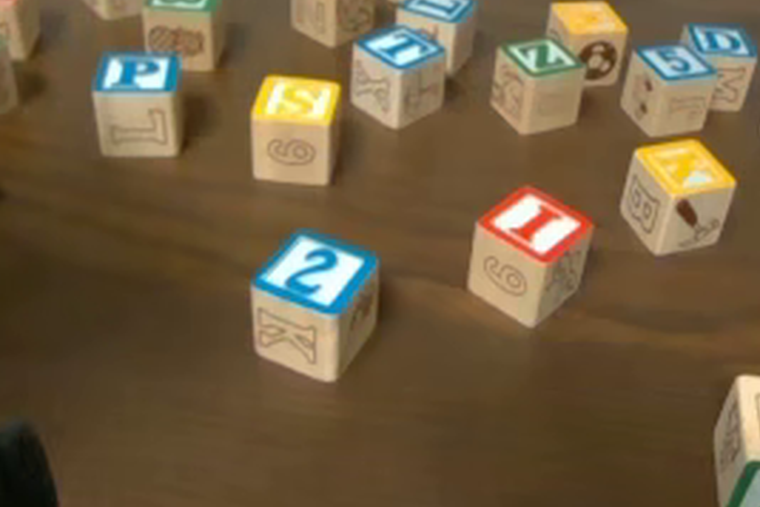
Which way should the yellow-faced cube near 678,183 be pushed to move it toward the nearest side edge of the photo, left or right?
right

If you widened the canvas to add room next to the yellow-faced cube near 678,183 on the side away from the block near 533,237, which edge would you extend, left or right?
right

